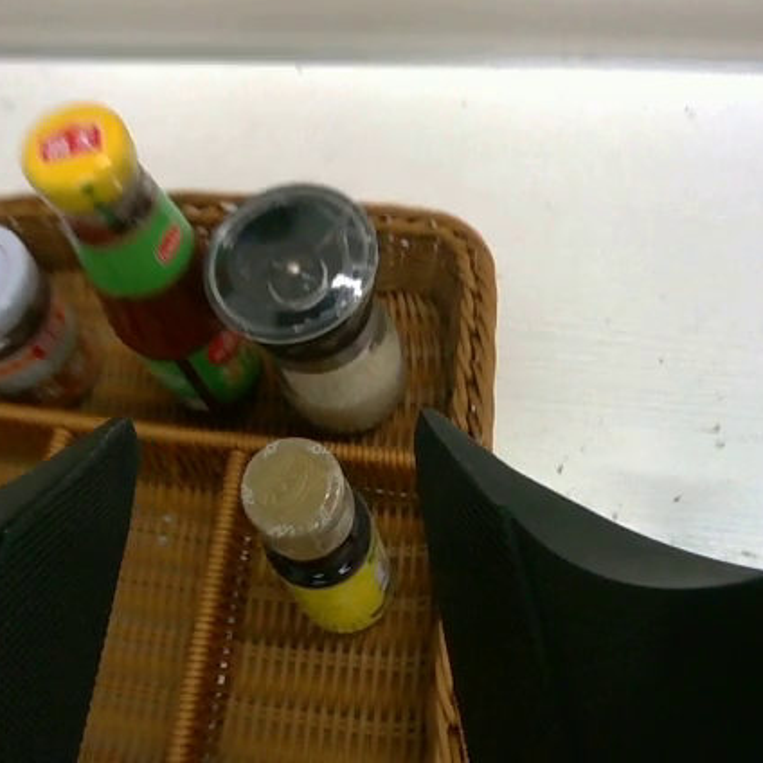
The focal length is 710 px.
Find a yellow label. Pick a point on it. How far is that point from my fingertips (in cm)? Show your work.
Where the fingertips would meet: pixel (274, 429), depth ≈ 14.9 cm
Yellow label: pixel (344, 609), depth ≈ 25.5 cm
Ahead = object depth - fingertip depth = 25.5 - 14.9 = 10.6 cm
Right of the fingertips ≈ 2.2 cm
Down from the fingertips ≈ 7.9 cm
Total distance = √(ahead² + right² + down²) = √(10.6² + 2.2² + 7.9²) = 13.4 cm
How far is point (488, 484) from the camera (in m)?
0.100
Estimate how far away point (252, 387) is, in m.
0.356
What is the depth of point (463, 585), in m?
0.104
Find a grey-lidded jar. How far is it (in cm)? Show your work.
Pixel: (292, 258)
Edges: (232, 328), (372, 297)
Apparent size = √((372 - 232)² + (328 - 297)²) = 143 px
Actual size ≈ 4.9 cm
Distance from the camera = focal length × actual size / apparent size = 710 × 4.9 / 143 = 24.3 cm
